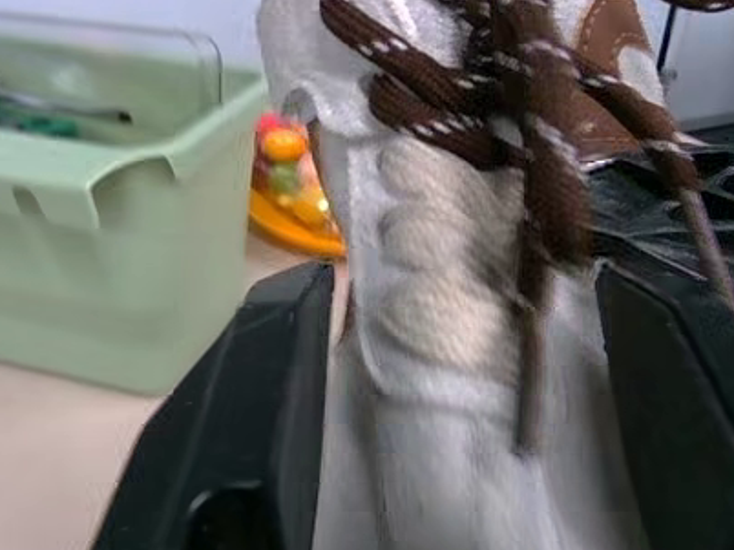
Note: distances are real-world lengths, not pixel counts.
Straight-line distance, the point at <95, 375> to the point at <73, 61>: 181mm.
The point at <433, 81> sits 99mm from the camera.
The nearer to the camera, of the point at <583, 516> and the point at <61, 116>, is the point at <583, 516>.
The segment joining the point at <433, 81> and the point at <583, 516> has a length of 60mm.
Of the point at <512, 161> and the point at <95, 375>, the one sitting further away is the point at <95, 375>.
